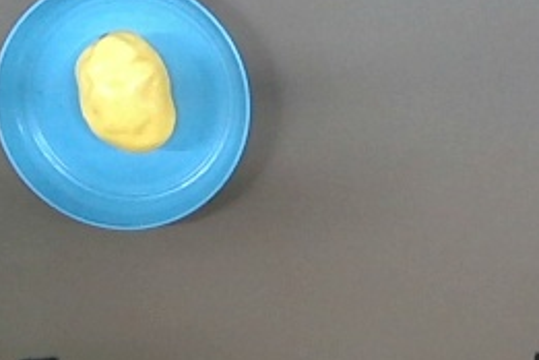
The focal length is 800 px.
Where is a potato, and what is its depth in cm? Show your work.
Pixel: (124, 90)
Edge pixels: (113, 34), (136, 152)
Size in the image = sqrt((136 - 113)**2 + (152 - 34)**2) = 120 px
True size ~ 8.7 cm
Distance from the camera = focal length * true size / size in the image = 800 * 8.7 / 120 = 58.0 cm
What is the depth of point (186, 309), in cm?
65.2
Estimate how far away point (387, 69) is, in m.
0.622
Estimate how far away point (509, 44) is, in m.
0.618
